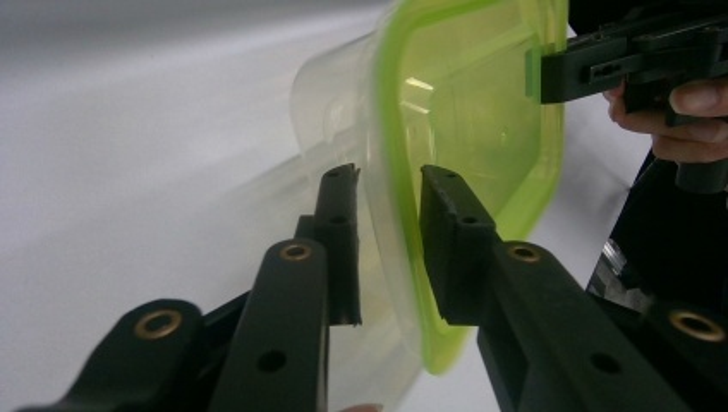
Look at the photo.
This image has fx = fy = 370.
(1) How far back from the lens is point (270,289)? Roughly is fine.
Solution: around 6 centimetres
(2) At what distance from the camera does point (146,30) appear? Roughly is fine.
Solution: around 15 centimetres
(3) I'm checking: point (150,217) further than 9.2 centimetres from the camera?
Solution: yep
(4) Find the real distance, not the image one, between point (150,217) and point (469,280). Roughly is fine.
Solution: around 11 centimetres
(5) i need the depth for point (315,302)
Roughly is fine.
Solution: around 6 centimetres
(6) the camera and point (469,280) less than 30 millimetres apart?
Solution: nope
